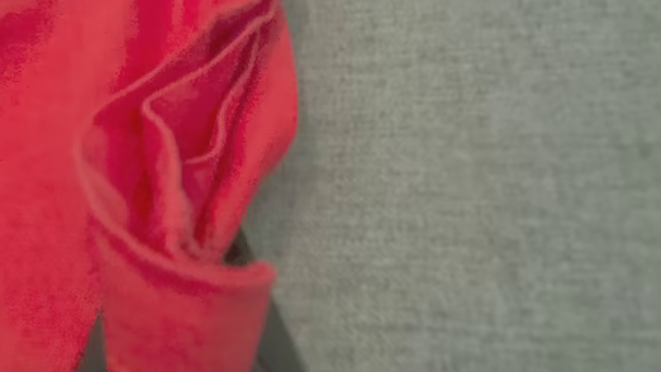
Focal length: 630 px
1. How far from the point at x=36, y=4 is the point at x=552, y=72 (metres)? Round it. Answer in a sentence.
The point at x=552, y=72 and the point at x=36, y=4 are 0.10 m apart.
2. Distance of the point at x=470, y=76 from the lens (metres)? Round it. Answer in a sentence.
The depth of the point at x=470, y=76 is 0.12 m.
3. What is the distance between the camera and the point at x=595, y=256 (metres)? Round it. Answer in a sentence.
The point at x=595, y=256 sits 0.10 m from the camera.
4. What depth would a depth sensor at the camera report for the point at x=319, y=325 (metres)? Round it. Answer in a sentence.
The range from the camera to the point at x=319, y=325 is 0.10 m.
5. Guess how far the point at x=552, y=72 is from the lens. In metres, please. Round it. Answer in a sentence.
The distance from the camera to the point at x=552, y=72 is 0.12 m.
